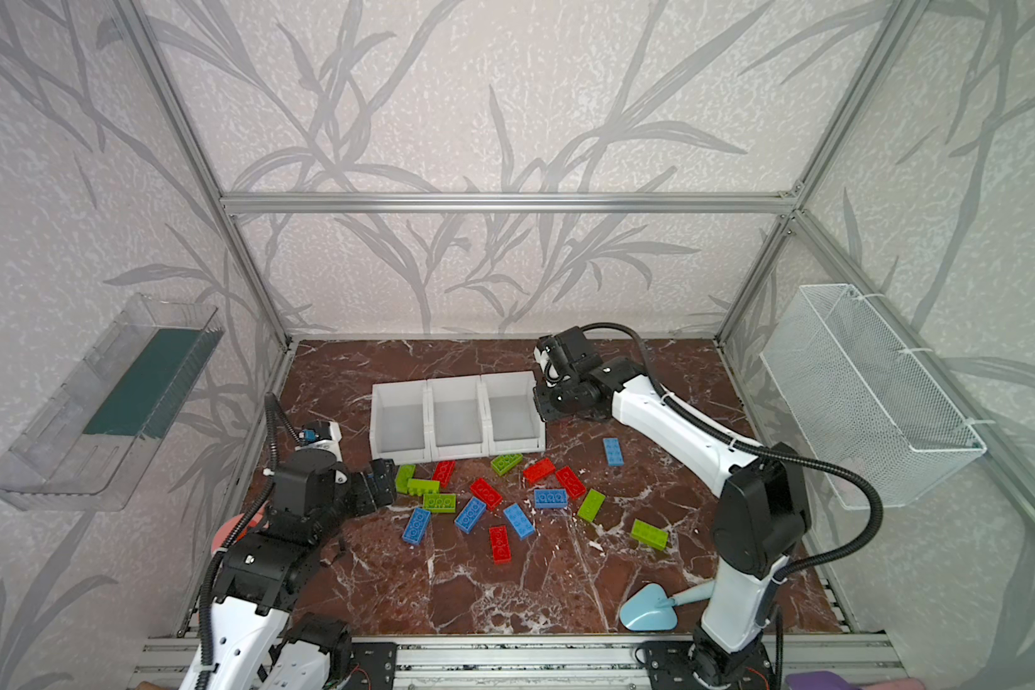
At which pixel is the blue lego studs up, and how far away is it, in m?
(520, 524), 0.893 m
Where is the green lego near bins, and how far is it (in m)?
(505, 463), 0.973 m
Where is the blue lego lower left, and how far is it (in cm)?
(416, 528), 88.3 cm
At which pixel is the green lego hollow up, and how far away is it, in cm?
(432, 504), 91.9 cm
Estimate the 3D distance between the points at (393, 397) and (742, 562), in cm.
72.8
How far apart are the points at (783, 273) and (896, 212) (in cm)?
28.5
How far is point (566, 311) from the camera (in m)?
1.218
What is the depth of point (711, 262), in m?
1.106
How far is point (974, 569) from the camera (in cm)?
64.2
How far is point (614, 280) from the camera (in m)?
1.145
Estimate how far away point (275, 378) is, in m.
1.205
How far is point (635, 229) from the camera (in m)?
1.041
